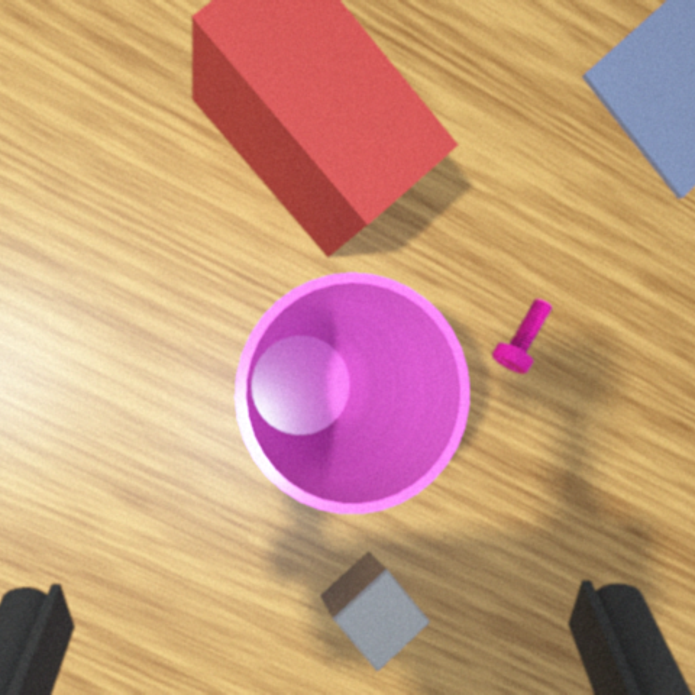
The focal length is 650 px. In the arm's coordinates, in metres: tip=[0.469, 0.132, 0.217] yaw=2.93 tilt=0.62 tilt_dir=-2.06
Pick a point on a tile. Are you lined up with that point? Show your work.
Tile: at (681, 91)
Spot straight below the gripper: (244, 463)
Error right in the picture ≈ 0.233 m
Error up in the picture ≈ 0.187 m
Picture right, in the arm's axes = (cos(yaw), sin(yaw)) = (cos(2.93), sin(2.93)) = (-0.978, 0.210)
Picture up, in the arm's axes = (-sin(yaw), cos(yaw)) = (-0.210, -0.978)
Move = error right × picture right + error up × picture up = 0.233 × (-0.978, 0.210) + 0.187 × (-0.210, -0.978) = (-0.267, -0.134) m
Goal = tip + move = (0.469, 0.132) + (-0.267, -0.134) = (0.202, -0.002) m
Length of the move = √((-0.267)² + (-0.134)²) = 0.299 m
Lined up (within 0.02 m)? 0.299 ≥ 0.02, so no
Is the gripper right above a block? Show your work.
Block: at (374, 610)
Spot straight below the gripper: (244, 463)
Error right in the picture ≈ 0.052 m
Error up in the picture ≈ -0.060 m
Picture right, in the arm's axes = (cos(yaw), sin(yaw)) = (cos(2.93), sin(2.93)) = (-0.978, 0.210)
Picture up, in the arm's axes = (-sin(yaw), cos(yaw)) = (-0.210, -0.978)
Move = error right × picture right + error up × picture up = 0.052 × (-0.978, 0.210) + (-0.060) × (-0.210, -0.978) = (-0.038, 0.070) m
Goal = tip + move = (0.469, 0.132) + (-0.038, 0.070) = (0.431, 0.202) m
Length of the move = √((-0.038)² + 0.070²) = 0.080 m
Lined up (within 0.02 m)? 0.080 ≥ 0.02, so no
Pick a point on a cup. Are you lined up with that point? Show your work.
Cup: at (352, 393)
Spot straight below the gripper: (244, 463)
Error right in the picture ≈ 0.049 m
Error up in the picture ≈ 0.032 m
Picture right, in the arm's axes = (cos(yaw), sin(yaw)) = (cos(2.93), sin(2.93)) = (-0.978, 0.210)
Picture up, in the arm's axes = (-sin(yaw), cos(yaw)) = (-0.210, -0.978)
Move = error right × picture right + error up × picture up = 0.049 × (-0.978, 0.210) + 0.032 × (-0.210, -0.978) = (-0.055, -0.021) m
Goal = tip + move = (0.469, 0.132) + (-0.055, -0.021) = (0.414, 0.111) m
Length of the move = √((-0.055)² + (-0.021)²) = 0.059 m
Lined up (within 0.02 m)? 0.059 ≥ 0.02, so no
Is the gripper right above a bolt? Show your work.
Bolt: at (521, 339)
Spot straight below the gripper: (244, 463)
Error right in the picture ≈ 0.133 m
Error up in the picture ≈ 0.056 m
Picture right, in the arm's axes = (cos(yaw), sin(yaw)) = (cos(2.93), sin(2.93)) = (-0.978, 0.210)
Picture up, in the arm's axes = (-sin(yaw), cos(yaw)) = (-0.210, -0.978)
Move = error right × picture right + error up × picture up = 0.133 × (-0.978, 0.210) + 0.056 × (-0.210, -0.978) = (-0.142, -0.027) m
Goal = tip + move = (0.469, 0.132) + (-0.142, -0.027) = (0.327, 0.105) m
Length of the move = √((-0.142)² + (-0.027)²) = 0.145 m
Lined up (within 0.02 m)? 0.145 ≥ 0.02, so no
